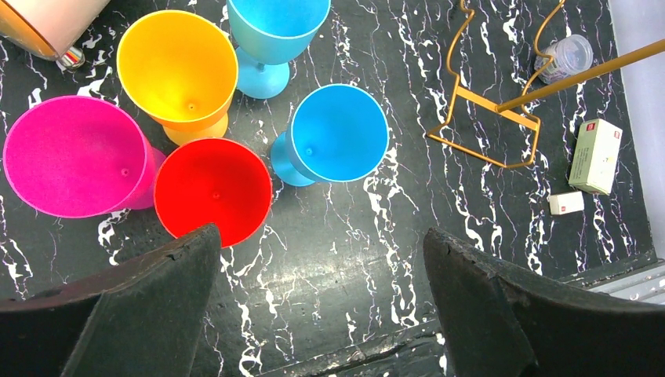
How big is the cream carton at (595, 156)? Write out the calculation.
Real size ≈ 11.9 cm
Edge pixels: (588, 192), (603, 120)
Size in the image = √((603 − 588)² + (192 − 120)²) = 74 px
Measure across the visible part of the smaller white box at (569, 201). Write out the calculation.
Real size ≈ 5.7 cm
Edge pixels: (549, 205), (583, 200)
Size in the image = √((583 − 549)² + (205 − 200)²) = 34 px
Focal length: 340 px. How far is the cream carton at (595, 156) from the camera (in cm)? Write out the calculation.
Distance = focal length × real size / size in the image = 340 × 11.9 / 74 = 54.7 cm
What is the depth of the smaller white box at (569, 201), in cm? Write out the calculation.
Distance = focal length × real size / size in the image = 340 × 5.7 / 34 = 57.0 cm
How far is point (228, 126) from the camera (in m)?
0.414
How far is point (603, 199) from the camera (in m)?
0.585
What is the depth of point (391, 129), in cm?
47.7
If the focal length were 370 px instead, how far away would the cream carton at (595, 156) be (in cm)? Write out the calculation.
Distance = focal length × real size / size in the image = 370 × 11.9 / 74 = 59.5 cm
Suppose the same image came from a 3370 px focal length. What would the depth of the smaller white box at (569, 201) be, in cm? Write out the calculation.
Distance = focal length × real size / size in the image = 3370 × 5.7 / 34 = 565.0 cm
